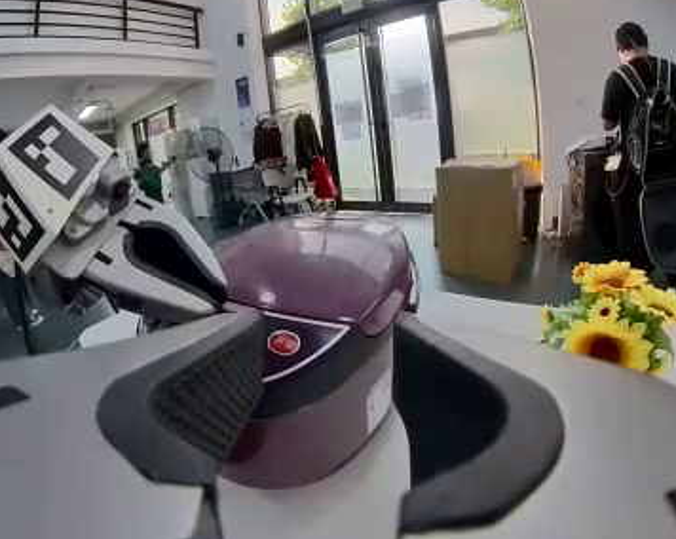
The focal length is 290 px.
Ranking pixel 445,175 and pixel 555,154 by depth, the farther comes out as pixel 555,154.
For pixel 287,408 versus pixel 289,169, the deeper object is pixel 289,169.
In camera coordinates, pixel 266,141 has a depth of 11.8 ft.
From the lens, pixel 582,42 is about 5.1 ft away.
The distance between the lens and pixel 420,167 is 10.6 ft.
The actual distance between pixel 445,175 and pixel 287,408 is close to 6.5 ft.
